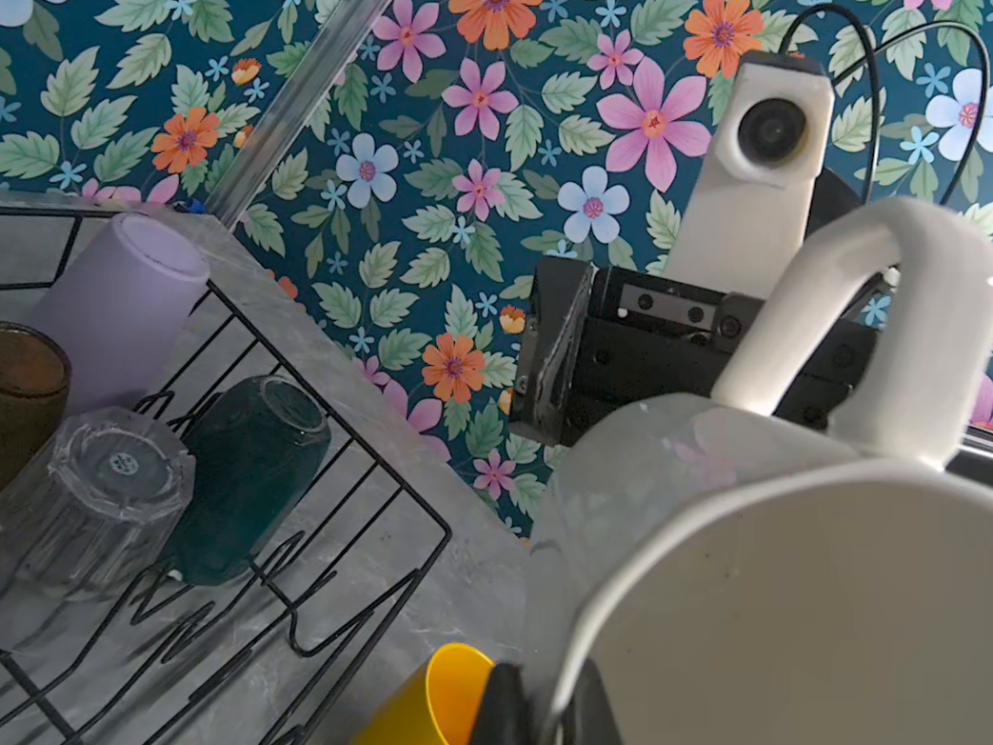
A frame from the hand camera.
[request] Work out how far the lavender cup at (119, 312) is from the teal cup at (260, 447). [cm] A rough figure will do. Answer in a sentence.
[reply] It's about 11 cm.
